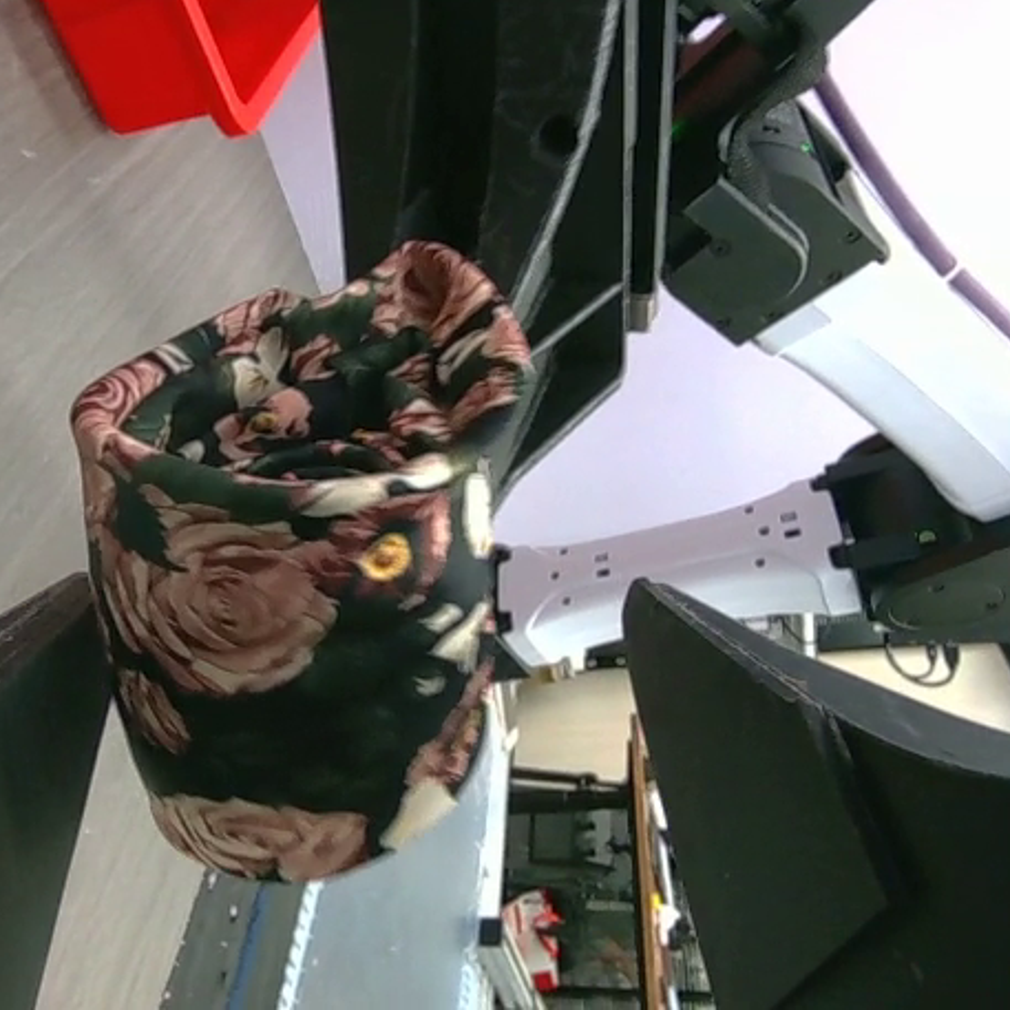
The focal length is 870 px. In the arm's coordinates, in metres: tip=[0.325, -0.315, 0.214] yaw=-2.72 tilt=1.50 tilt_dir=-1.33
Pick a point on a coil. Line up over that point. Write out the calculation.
Coil: at (299, 613)
Going straight down, the gripper lands: left of the image
Error right in the image ~ -0.042 m (measured parallel to the ground, though from here the point appears right of the landing spot)
Error up in the image ~ -0.020 m
Image right, in the arm's axes = (cos(yaw), sin(yaw)) = (cos(-2.72), sin(-2.72)) = (-0.912, -0.409)
Image up, in the arm's axes = (-sin(yaw), cos(yaw)) = (0.409, -0.912)
Move = error right * image right + error up * image up = -0.042 * (-0.912, -0.409) + (-0.020) * (0.409, -0.912) = (0.030, 0.035) m
New position = tip + move = (0.325, -0.315) + (0.030, 0.035) = (0.355, -0.280) m
Distance to move = sqrt(0.030**2 + 0.035**2) = 0.046 m
Lined up to begin with (within 0.02 m)? 0.046 >= 0.02, so no
